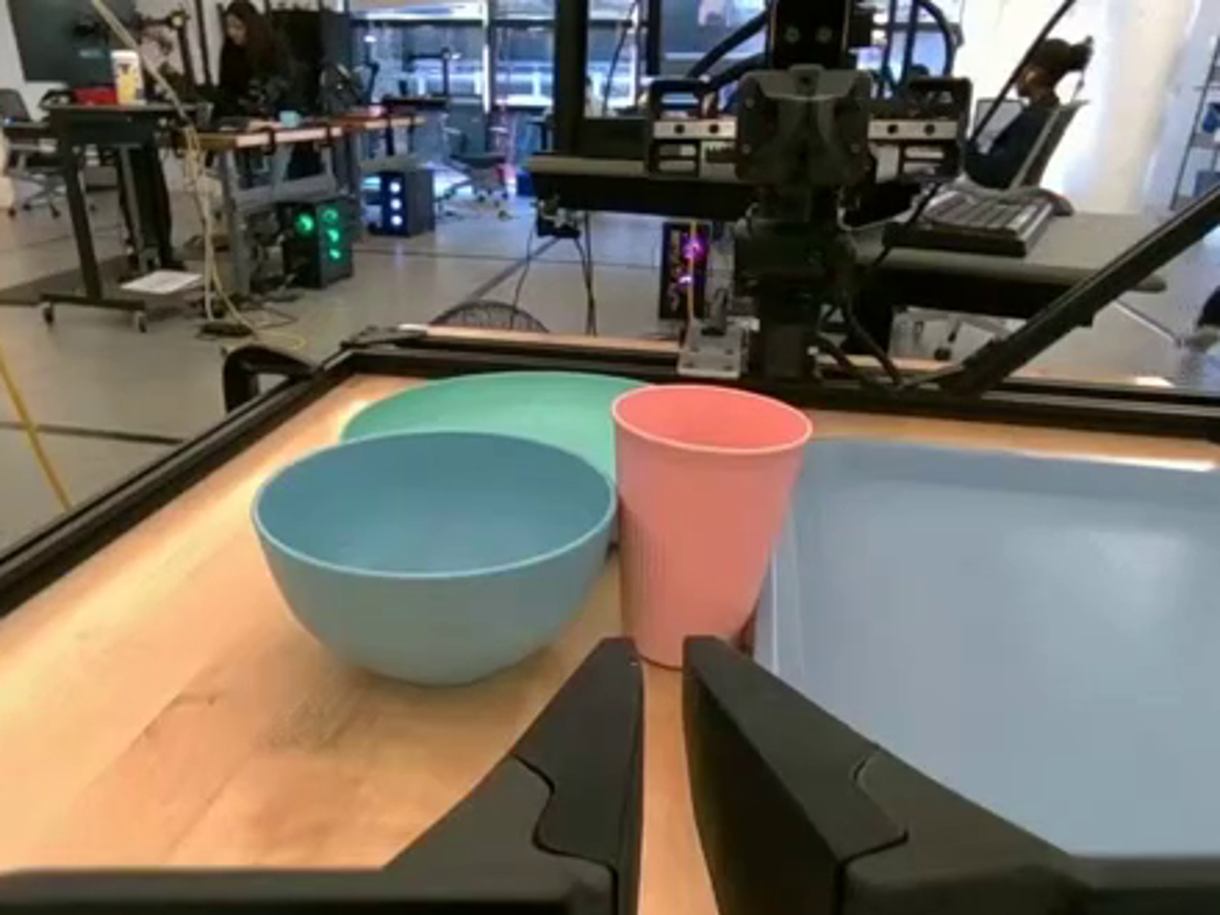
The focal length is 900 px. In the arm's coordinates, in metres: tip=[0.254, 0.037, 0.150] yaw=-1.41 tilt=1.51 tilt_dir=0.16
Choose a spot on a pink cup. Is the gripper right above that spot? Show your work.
Pink cup: pixel (722, 456)
Going straight down, the gripper lands: below the image
Offset right in the image ≈ 0.049 m
Offset up in the image ≈ 0.231 m
Image right, in the arm's axes = (cos(yaw), sin(yaw)) = (cos(-1.41), sin(-1.41)) = (0.160, -0.987)
Image up, in the arm's axes = (-sin(yaw), cos(yaw)) = (0.987, 0.160)
Move = offset right × image right + offset up × image up = 0.049 × (0.160, -0.987) + 0.231 × (0.987, 0.160) = (0.236, -0.011) m
Target = tip + move = (0.254, 0.037) + (0.236, -0.011) = (0.490, 0.026) m
Distance to move = √(0.236² + (-0.011)²) = 0.236 m
Lined up (within 0.02 m)? 0.236 ≥ 0.02, so no
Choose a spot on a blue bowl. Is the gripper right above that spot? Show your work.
Blue bowl: pixel (433, 530)
Going straight down, the gripper lands: below the image
Offset right in the image ≈ -0.075 m
Offset up in the image ≈ 0.309 m
Image right, in the arm's axes = (cos(yaw), sin(yaw)) = (cos(-1.41), sin(-1.41)) = (0.160, -0.987)
Image up, in the arm's axes = (-sin(yaw), cos(yaw)) = (0.987, 0.160)
Move = offset right × image right + offset up × image up = -0.075 × (0.160, -0.987) + 0.309 × (0.987, 0.160) = (0.293, 0.123) m
Target = tip + move = (0.254, 0.037) + (0.293, 0.123) = (0.547, 0.160) m
Distance to move = √(0.293² + 0.123²) = 0.318 m
Lined up (within 0.02 m)? 0.318 ≥ 0.02, so no
